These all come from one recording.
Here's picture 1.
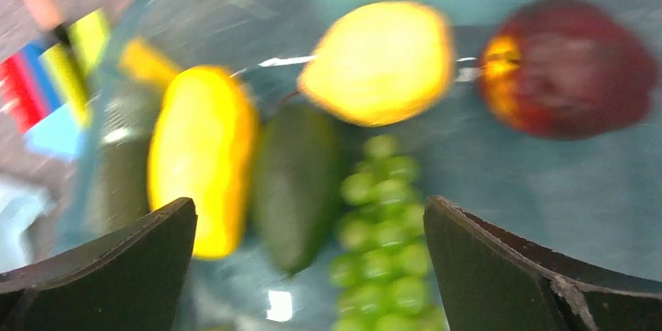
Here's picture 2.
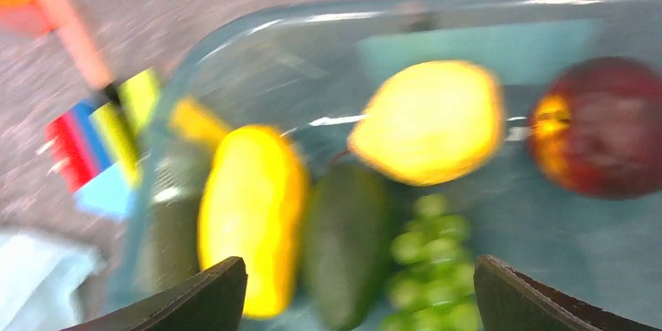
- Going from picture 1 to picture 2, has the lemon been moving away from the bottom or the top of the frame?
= the top
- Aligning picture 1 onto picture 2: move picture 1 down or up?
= down
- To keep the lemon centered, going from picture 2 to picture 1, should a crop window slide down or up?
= up
